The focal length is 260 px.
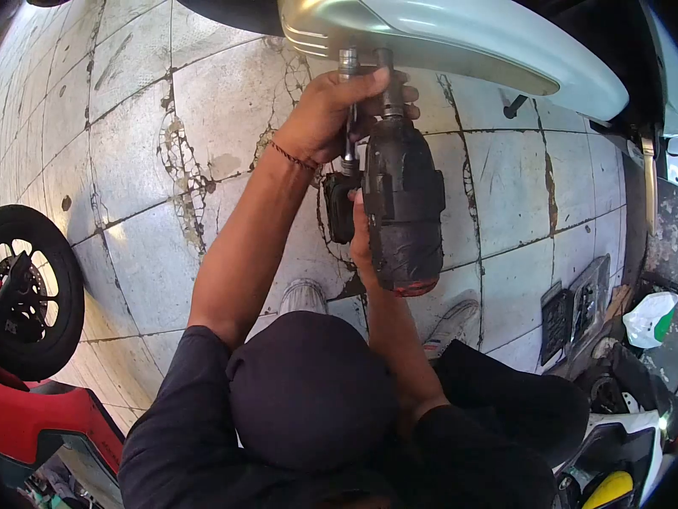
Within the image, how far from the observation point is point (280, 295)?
0.533 meters

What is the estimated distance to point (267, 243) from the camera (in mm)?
277

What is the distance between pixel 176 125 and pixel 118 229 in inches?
11.40

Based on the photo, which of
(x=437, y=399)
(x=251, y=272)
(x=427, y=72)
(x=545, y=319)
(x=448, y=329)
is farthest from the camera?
(x=545, y=319)

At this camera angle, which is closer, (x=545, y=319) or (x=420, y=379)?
(x=420, y=379)

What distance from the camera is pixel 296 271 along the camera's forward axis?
0.525m

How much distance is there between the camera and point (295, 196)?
280 millimetres

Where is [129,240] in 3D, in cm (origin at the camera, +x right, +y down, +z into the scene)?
(-49.9, -3.2, 47.7)

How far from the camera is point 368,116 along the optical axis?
0.815 ft

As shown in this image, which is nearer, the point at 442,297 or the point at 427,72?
the point at 427,72

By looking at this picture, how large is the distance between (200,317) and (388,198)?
24.5cm

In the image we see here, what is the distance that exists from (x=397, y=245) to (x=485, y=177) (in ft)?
1.489

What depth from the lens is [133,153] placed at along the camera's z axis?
42.8 centimetres

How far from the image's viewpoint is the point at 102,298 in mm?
498

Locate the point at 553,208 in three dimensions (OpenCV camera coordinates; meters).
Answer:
(0.632, -0.131, 0.565)

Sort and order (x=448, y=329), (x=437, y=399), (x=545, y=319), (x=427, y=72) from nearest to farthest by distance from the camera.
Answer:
(x=437, y=399)
(x=427, y=72)
(x=448, y=329)
(x=545, y=319)

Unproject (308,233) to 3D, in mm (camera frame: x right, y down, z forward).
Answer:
(-60, -42, 513)

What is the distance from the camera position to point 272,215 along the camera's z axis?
0.266 m

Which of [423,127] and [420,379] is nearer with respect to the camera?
[420,379]

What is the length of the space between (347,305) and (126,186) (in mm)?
593

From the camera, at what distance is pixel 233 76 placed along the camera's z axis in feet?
1.373

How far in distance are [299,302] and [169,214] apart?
342 millimetres

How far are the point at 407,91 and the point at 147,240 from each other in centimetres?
58.9
